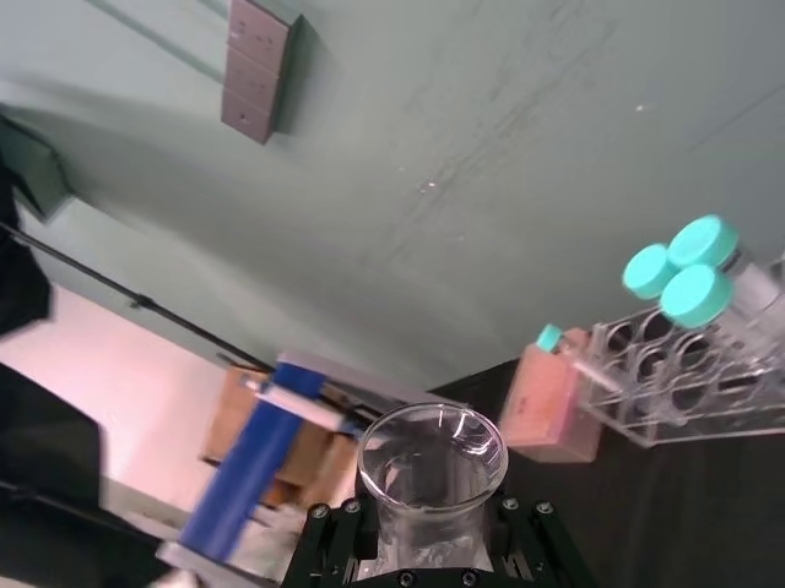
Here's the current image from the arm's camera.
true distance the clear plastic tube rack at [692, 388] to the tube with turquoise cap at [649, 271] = 10 centimetres
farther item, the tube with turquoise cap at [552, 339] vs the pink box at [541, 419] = the pink box
